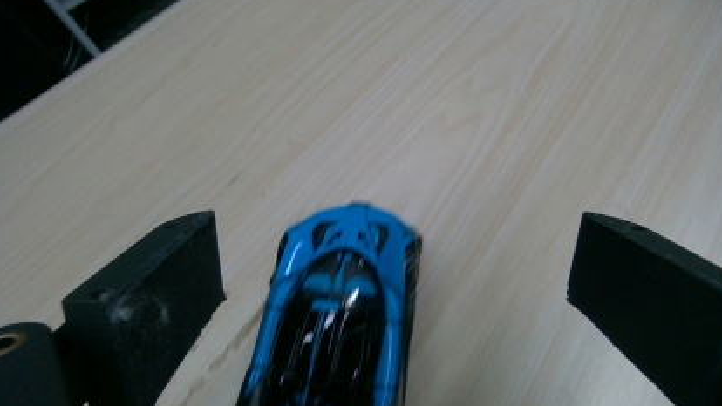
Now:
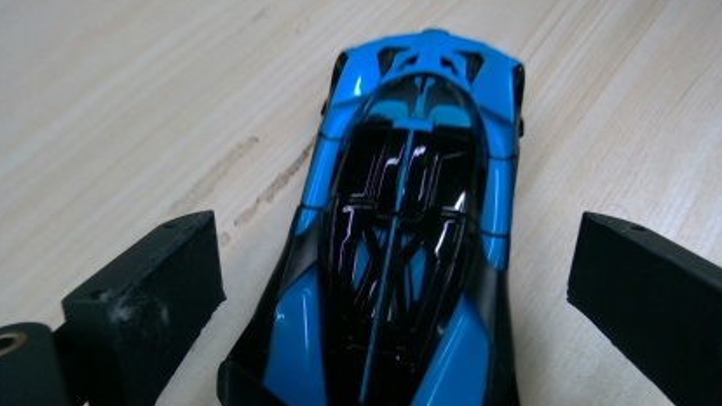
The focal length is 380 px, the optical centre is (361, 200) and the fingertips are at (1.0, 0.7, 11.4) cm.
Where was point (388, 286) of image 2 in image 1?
out of view
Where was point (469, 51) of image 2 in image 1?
[381, 223]
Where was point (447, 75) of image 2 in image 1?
[360, 250]
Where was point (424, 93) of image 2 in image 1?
[342, 268]
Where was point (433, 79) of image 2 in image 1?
[350, 254]
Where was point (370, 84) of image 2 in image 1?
[306, 258]
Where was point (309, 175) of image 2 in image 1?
[258, 338]
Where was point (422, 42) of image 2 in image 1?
[347, 217]
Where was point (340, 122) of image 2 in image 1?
[282, 293]
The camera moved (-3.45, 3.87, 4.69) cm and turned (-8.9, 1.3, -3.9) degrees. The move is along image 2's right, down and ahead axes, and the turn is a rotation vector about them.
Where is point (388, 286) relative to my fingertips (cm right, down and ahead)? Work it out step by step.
In image 1: out of view, so can't triangulate
Estimated depth ≈ 9.6 cm
Right of the camera = (x − centre x) × depth ÷ focal length = (388 − 361) × 9.6 ÷ 380 = 0.7 cm
Down from the camera = (y − centre y) × depth ÷ focal length = (286 − 200) × 9.6 ÷ 380 = 2.2 cm
Offset = (right, down, depth) − fingertips = (0.7, 2.2, 9.6) − (1.0, 0.7, 11.4) = (-0.3, 1.5, -1.8) cm
If I closed now, would that point be between the fingertips? yes
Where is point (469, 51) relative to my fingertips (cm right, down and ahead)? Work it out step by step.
In image 1: (381, 223)
Lens distortion: small
Without the rotation = (381, 223) rotated by (8.9, -1.3, 3.9) degrees = (373, 165)
Disparity in y = 165 − 51 = 114 px
Pixels from centre = 165 − 200 = -35 px
Depth = (focal length × move down − pixels from centre × move ahead) ÷ disparity = (380 × 3.87 − (-35) × 4.69) ÷ 114 = (1470.6 − (-164.15)) ÷ 114 = 1634.75 ÷ 114 = 14.3 cm
Right of the camera = (x − centre x) × depth ÷ focal length = (469 − 361) × 14.3 ÷ 380 = 4.1 cm
Down from the camera = (y − centre y) × depth ÷ focal length = (51 − 200) × 14.3 ÷ 380 = -5.6 cm
Offset = (right, down, depth) − fingertips = (4.1, -5.6, 14.3) − (1.0, 0.7, 11.4) = (3.1, -6.3, 2.9) cm
If I closed now, would that point be between the fingertips? no
